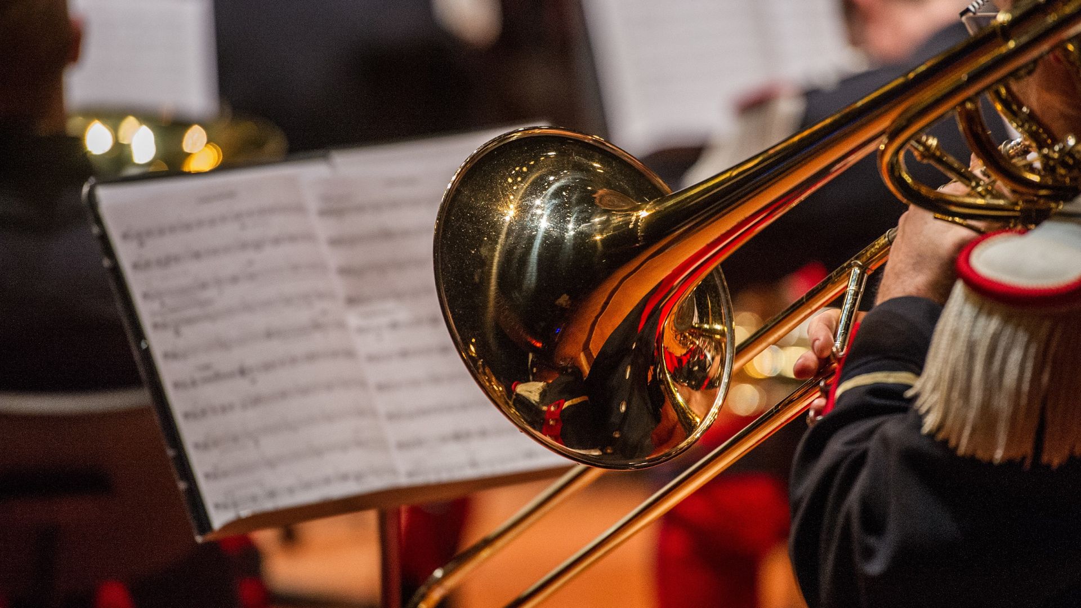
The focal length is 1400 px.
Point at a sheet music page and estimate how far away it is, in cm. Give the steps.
Position in the image: (250, 336)
Opposite edges: (182, 178), (318, 499)
Size in the image = √((318 − 182)² + (499 − 178)²) = 349 px
Real size ≈ 26.2 cm
Depth = focal length × real size ÷ size in the image = 1400 × 26.2 ÷ 349 = 105.1 cm
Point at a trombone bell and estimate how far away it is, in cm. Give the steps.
Position in the image: (577, 300)
Opposite edges: (483, 147), (671, 456)
Size in the image = √((671 − 483)² + (456 − 147)²) = 362 px
Real size ≈ 23.0 cm
Depth = focal length × real size ÷ size in the image = 1400 × 23.0 ÷ 362 = 89.0 cm
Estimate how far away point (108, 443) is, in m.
1.158
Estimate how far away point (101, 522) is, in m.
1.193
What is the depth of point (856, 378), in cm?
85.6
